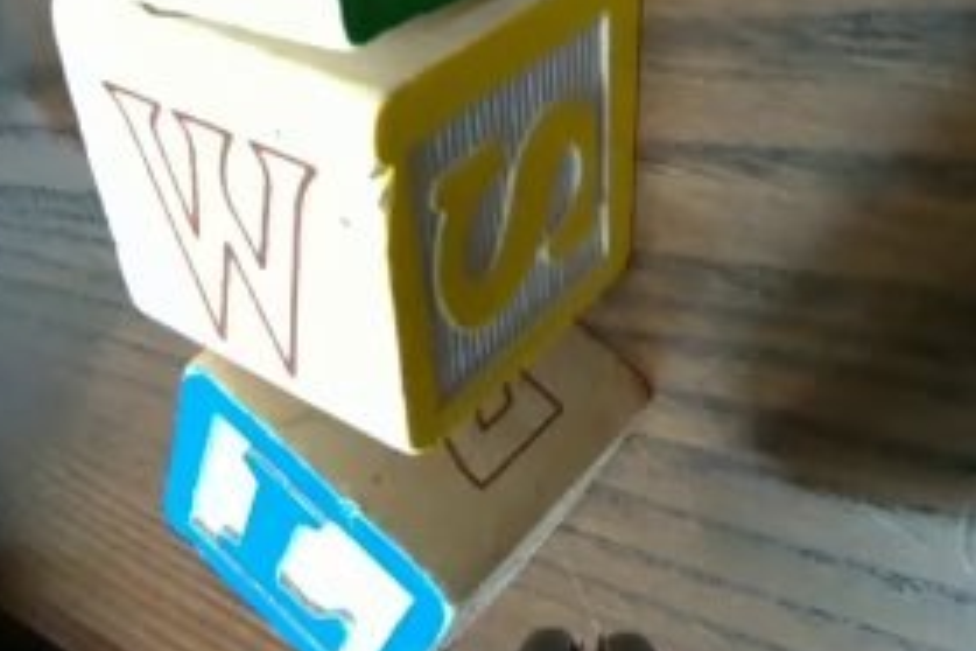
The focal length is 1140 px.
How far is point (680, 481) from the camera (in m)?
0.113
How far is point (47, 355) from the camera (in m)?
0.190
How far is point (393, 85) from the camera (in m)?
0.067
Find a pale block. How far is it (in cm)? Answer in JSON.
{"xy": [362, 197], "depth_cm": 7.0}
